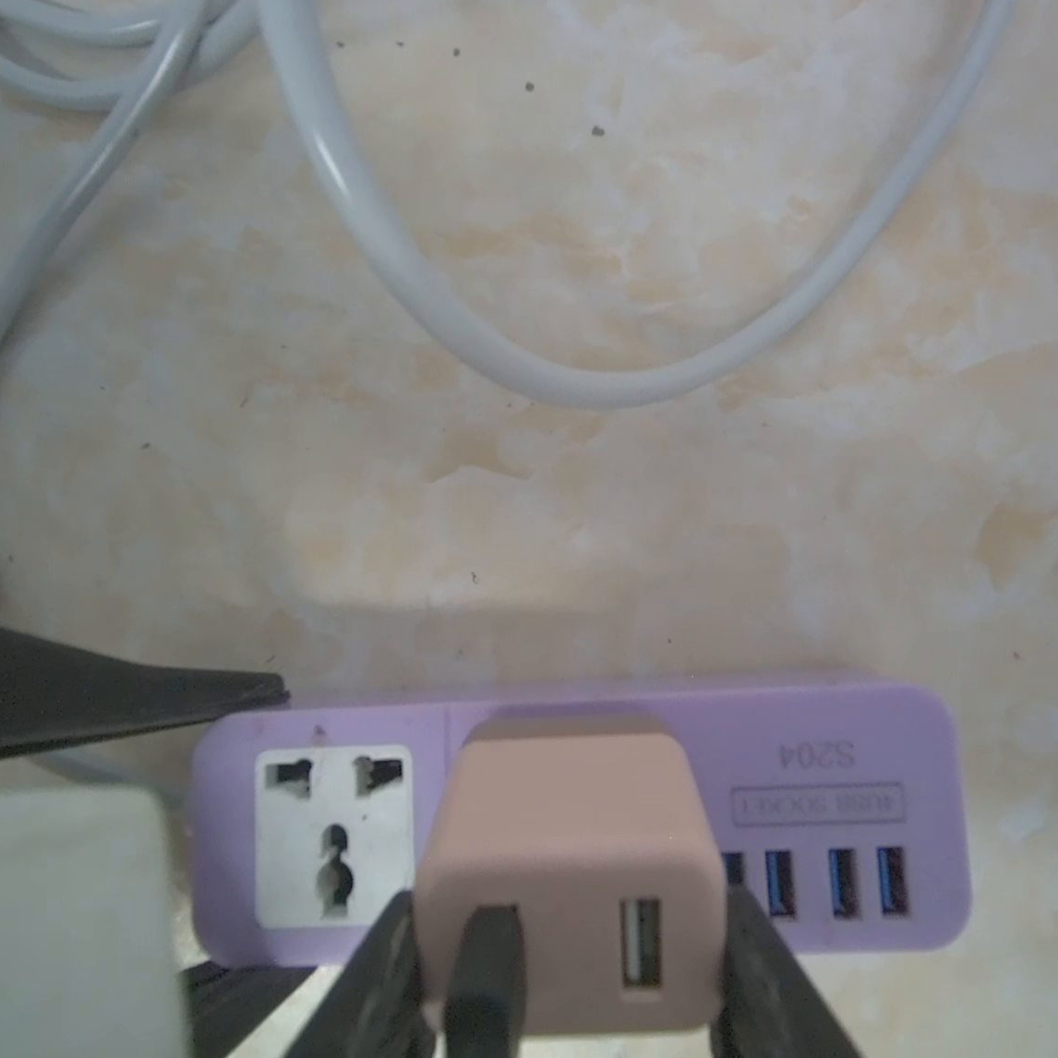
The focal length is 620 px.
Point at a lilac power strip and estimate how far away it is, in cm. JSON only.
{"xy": [822, 755], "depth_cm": 12.1}
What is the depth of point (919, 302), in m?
0.161
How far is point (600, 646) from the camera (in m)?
0.158
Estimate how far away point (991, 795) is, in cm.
15.2
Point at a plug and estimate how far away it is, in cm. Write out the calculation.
Position in the image: (570, 828)
Edge pixels: (417, 874), (724, 874)
Size in pixels = 724 - 417 = 307 px
Real size: about 3.9 cm
Depth = focal length * real size / size in pixels = 620 * 3.9 / 307 = 7.9 cm
